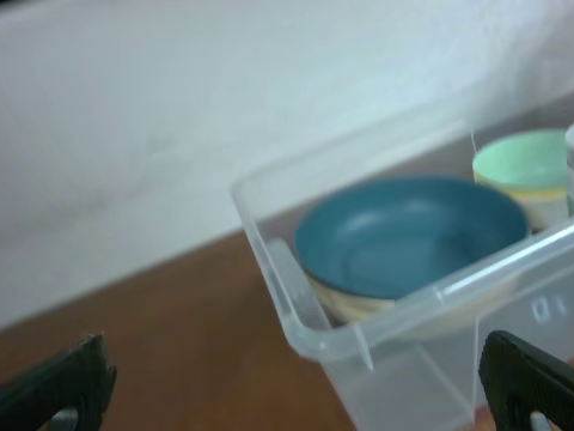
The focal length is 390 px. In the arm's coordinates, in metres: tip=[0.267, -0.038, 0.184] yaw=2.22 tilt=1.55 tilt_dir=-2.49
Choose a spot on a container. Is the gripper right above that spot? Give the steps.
Container: pixel (403, 378)
Where the gripper would land: below the picture
Error right in the picture ≈ 0.024 m
Error up in the picture ≈ 0.139 m
Picture right, in the arm's axes = (cos(yaw), sin(yaw)) = (cos(2.22), sin(2.22)) = (-0.605, 0.797)
Picture up, in the arm's axes = (-sin(yaw), cos(yaw)) = (-0.797, -0.605)
Move = error right × picture right + error up × picture up = 0.024 × (-0.605, 0.797) + 0.139 × (-0.797, -0.605) = (-0.125, -0.065) m
New position = tip + move = (0.267, -0.038) + (-0.125, -0.065) = (0.142, -0.103) m
Distance to move = √((-0.125)² + (-0.065)²) = 0.141 m
Lined up (within 0.02 m)? 0.141 ≥ 0.02, so no
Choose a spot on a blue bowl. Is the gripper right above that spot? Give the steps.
Blue bowl: pixel (398, 231)
Where the gripper would land: below the picture
Error right in the picture ≈ 0.062 m
Error up in the picture ≈ 0.297 m
Picture right, in the arm's axes = (cos(yaw), sin(yaw)) = (cos(2.22), sin(2.22)) = (-0.605, 0.797)
Picture up, in the arm's axes = (-sin(yaw), cos(yaw)) = (-0.797, -0.605)
Move = error right × picture right + error up × picture up = 0.062 × (-0.605, 0.797) + 0.297 × (-0.797, -0.605) = (-0.274, -0.130) m
New position = tip + move = (0.267, -0.038) + (-0.274, -0.130) = (-0.007, -0.168) m
Distance to move = √((-0.274)² + (-0.130)²) = 0.303 m
Lined up (within 0.02 m)? 0.303 ≥ 0.02, so no
